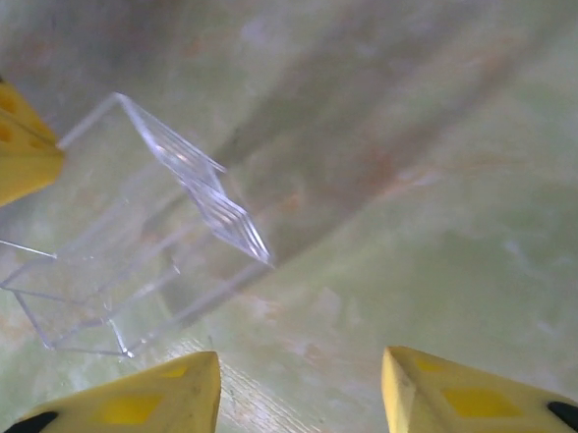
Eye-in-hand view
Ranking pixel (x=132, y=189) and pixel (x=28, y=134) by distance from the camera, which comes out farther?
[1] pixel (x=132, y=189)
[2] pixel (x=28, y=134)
1
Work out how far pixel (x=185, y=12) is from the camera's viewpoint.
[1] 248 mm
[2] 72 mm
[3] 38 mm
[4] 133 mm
1
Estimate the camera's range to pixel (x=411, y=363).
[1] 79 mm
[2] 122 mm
1
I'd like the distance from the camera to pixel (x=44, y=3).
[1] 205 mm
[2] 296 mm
2
